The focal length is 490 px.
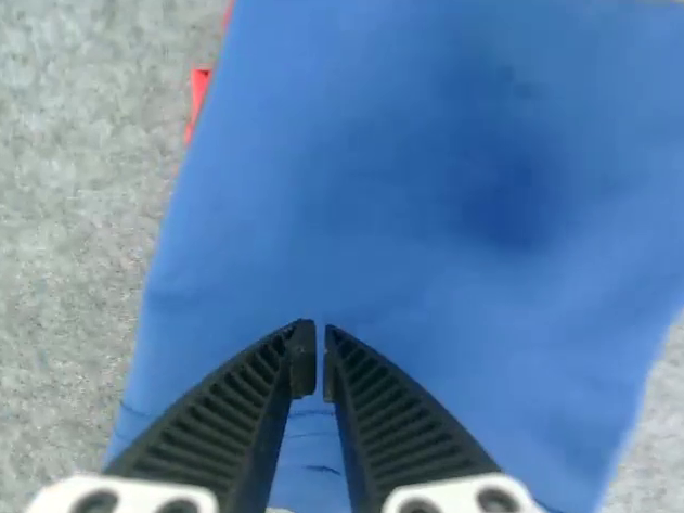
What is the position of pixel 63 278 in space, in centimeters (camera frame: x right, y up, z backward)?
(-10.5, -0.8, -18.7)

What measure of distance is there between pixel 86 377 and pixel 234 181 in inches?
3.92

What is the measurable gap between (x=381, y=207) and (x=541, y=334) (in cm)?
8.4

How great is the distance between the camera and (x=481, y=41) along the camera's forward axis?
0.565ft

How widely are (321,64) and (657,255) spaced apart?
0.151m

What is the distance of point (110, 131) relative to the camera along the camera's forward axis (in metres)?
0.177

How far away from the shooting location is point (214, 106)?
0.562 ft

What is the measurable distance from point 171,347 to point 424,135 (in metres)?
0.122

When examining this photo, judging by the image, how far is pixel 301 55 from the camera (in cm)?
16.9

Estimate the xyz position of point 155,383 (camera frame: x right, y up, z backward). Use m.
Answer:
(-0.071, -0.048, -0.188)

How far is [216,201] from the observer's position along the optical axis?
17.8 centimetres

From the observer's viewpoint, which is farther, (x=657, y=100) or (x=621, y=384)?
(x=621, y=384)

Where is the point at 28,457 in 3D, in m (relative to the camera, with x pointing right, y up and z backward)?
(-0.128, -0.082, -0.202)

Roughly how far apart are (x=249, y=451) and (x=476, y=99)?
0.143 metres

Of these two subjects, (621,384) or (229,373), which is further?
(621,384)

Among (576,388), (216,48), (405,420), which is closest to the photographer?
(405,420)

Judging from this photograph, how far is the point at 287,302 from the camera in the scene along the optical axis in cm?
17.7

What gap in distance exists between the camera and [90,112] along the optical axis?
0.574 feet

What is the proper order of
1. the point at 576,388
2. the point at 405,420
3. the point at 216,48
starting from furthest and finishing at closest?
the point at 576,388 → the point at 216,48 → the point at 405,420

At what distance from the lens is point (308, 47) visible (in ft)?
0.554

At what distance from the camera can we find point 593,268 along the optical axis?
0.632ft

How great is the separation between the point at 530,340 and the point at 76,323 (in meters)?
0.177
